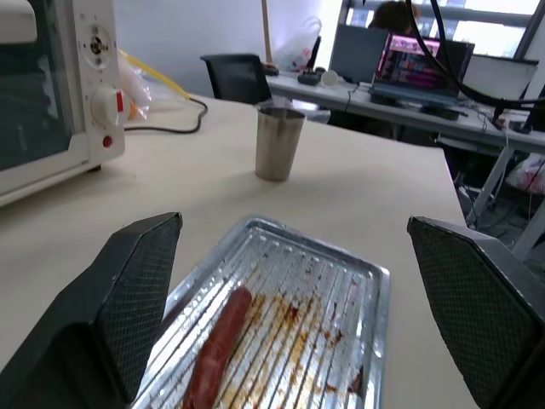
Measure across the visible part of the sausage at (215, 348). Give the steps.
Real size ≈ 1.7 cm
Endpoints: (203, 344), (230, 354)
Size in the image = √((230 - 203)² + (354 - 344)²) = 29 px
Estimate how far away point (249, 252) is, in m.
0.295
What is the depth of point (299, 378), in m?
0.199
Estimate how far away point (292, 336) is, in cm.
22.6
